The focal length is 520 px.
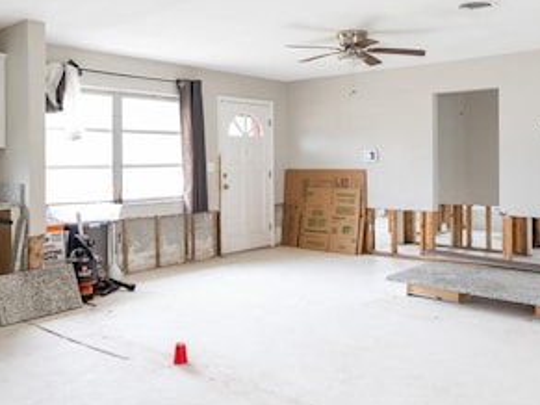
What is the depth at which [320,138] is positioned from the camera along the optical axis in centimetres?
781

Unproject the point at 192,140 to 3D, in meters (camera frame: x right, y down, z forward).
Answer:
(-0.95, -0.81, 6.75)

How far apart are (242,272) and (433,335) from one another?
2.84m

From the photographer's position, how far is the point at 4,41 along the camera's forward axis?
5.08 meters

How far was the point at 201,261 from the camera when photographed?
281 inches

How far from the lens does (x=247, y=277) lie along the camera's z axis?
6080 mm

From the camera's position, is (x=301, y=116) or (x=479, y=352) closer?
(x=479, y=352)

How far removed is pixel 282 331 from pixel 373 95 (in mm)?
4082

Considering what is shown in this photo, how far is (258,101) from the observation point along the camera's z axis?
303 inches

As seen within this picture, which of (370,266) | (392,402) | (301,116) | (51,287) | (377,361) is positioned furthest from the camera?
(301,116)

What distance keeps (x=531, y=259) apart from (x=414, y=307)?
9.18 feet

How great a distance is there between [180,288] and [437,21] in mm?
3686

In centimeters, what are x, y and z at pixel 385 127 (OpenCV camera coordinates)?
(163, -106, 707)

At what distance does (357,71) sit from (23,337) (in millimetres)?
5125

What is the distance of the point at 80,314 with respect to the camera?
4.88 metres

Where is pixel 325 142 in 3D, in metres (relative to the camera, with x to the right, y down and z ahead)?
(0.87, -0.92, 7.75)

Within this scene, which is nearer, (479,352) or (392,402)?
(392,402)

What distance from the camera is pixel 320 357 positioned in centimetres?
367

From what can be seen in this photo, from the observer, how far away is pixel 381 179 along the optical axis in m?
7.18

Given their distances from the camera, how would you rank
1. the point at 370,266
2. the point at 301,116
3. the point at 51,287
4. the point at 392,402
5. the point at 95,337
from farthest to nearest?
the point at 301,116 → the point at 370,266 → the point at 51,287 → the point at 95,337 → the point at 392,402

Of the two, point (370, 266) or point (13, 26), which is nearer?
point (13, 26)

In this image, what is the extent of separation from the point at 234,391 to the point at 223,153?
14.9 ft

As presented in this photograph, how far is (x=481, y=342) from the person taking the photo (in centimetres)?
382
